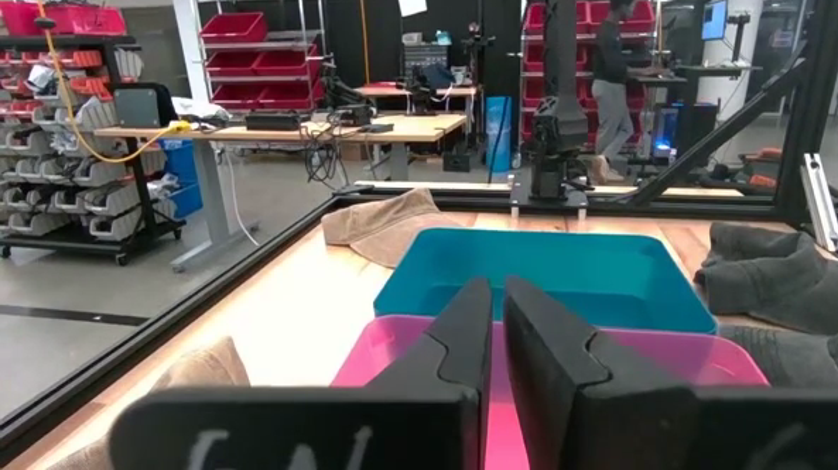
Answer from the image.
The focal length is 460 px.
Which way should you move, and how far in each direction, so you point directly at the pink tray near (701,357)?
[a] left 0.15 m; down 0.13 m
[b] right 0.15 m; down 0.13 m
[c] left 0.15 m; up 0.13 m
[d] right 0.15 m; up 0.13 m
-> b
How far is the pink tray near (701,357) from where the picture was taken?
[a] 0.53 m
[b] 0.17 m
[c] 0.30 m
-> c
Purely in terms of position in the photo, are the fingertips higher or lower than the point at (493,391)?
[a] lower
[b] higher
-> b
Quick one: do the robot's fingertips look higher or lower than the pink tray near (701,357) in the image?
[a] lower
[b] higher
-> b
